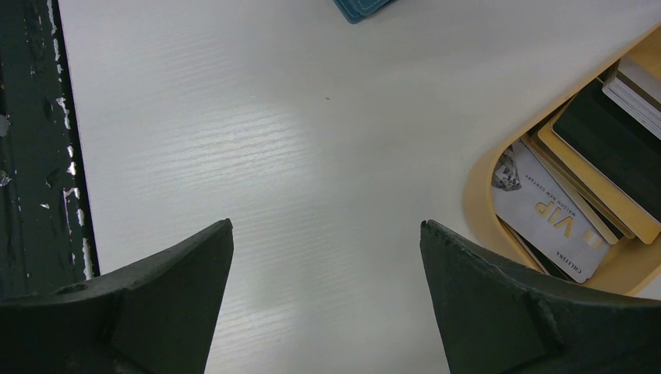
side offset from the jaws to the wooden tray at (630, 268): 17.3 centimeters to the right
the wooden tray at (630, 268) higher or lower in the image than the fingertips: lower
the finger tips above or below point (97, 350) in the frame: above
